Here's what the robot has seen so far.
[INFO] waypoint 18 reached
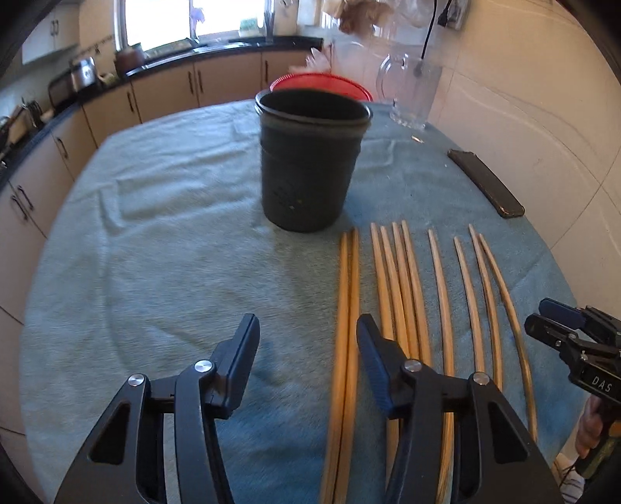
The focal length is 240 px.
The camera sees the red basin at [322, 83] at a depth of 71 cm.
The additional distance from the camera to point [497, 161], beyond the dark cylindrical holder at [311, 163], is 24 cm.
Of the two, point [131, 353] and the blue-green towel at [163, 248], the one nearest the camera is point [131, 353].
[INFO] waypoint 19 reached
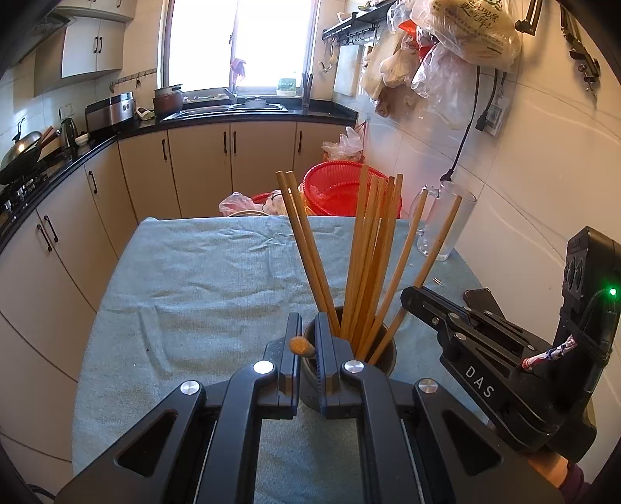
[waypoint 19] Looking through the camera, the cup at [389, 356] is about 18 cm away.
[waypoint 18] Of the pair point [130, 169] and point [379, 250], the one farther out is point [130, 169].
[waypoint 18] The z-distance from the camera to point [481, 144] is 40 cm.
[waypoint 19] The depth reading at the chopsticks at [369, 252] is 19 cm.
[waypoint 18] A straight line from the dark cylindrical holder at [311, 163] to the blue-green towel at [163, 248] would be 13 cm long.
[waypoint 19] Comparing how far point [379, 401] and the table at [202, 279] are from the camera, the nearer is point [379, 401].
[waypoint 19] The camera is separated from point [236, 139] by 114 cm.
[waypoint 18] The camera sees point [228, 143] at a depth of 27 cm.
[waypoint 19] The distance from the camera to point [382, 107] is 80 cm.
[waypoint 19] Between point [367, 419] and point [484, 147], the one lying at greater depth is point [484, 147].
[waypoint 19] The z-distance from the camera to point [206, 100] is 131 cm.
